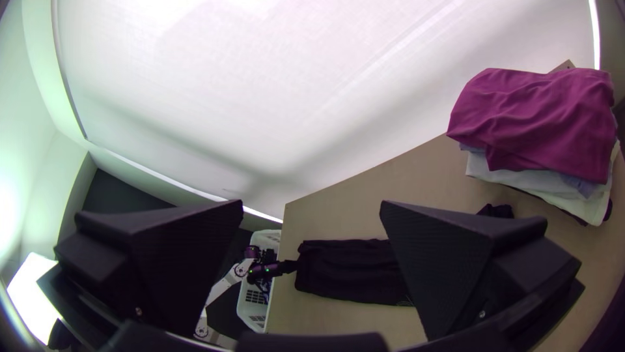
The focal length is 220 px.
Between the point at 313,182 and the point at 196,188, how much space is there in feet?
2.340

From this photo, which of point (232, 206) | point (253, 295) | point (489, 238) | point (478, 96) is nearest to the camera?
point (489, 238)

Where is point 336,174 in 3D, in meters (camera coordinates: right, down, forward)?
(0.092, 0.096, 0.856)

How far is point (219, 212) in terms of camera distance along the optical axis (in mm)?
82

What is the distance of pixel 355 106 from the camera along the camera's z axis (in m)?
0.564

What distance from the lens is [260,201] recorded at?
3.890 feet

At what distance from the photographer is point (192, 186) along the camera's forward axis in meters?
1.140

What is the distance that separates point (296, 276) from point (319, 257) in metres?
0.149

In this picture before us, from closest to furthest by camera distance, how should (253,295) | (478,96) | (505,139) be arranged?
(505,139)
(478,96)
(253,295)

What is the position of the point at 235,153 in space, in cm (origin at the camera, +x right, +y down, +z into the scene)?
(-29.1, 1.5, 80.5)

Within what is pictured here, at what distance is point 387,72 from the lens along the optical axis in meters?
0.464

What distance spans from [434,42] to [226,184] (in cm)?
103.3

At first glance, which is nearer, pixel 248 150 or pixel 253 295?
pixel 248 150

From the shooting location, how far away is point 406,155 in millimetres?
585

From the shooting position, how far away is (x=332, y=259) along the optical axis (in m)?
0.631

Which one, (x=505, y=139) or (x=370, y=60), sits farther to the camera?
(x=370, y=60)

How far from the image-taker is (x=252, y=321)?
90.3cm

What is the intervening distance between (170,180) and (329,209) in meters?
0.951

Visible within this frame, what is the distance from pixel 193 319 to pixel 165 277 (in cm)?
2.8

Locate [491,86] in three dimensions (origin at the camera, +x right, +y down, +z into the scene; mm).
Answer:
(312, -110, 286)

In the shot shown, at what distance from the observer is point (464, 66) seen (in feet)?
1.325

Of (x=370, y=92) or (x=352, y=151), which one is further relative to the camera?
(x=352, y=151)

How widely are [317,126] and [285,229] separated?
558mm
